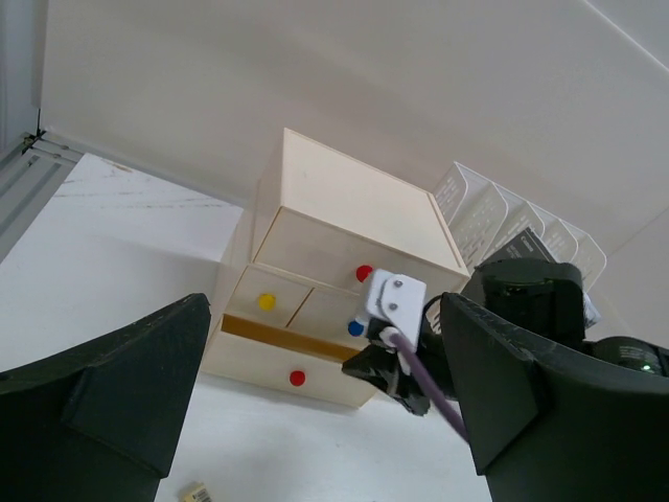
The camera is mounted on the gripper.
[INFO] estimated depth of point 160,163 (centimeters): 70.7
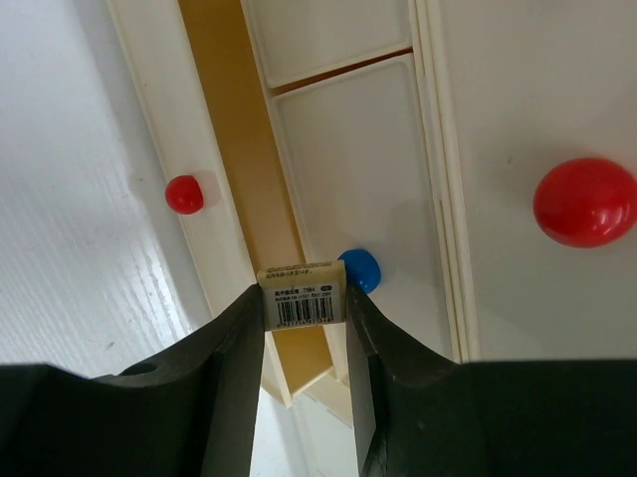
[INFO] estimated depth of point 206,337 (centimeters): 9.3
